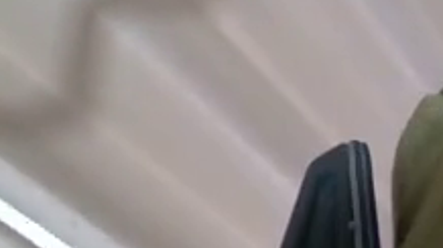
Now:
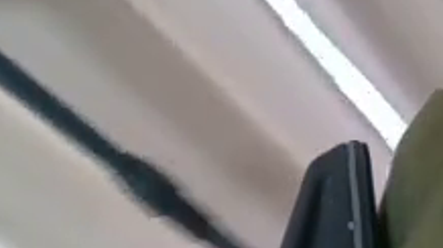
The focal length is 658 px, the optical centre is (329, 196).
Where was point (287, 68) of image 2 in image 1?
out of view
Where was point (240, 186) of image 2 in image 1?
out of view
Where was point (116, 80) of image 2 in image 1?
out of view
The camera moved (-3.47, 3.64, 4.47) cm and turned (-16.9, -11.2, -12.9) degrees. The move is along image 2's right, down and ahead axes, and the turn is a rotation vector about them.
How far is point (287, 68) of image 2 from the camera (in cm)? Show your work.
Match in image 1: out of view, so can't triangulate
Estimated depth: about 62.8 cm
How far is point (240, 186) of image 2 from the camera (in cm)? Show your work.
Match in image 1: out of view, so can't triangulate
Estimated depth: about 73.8 cm
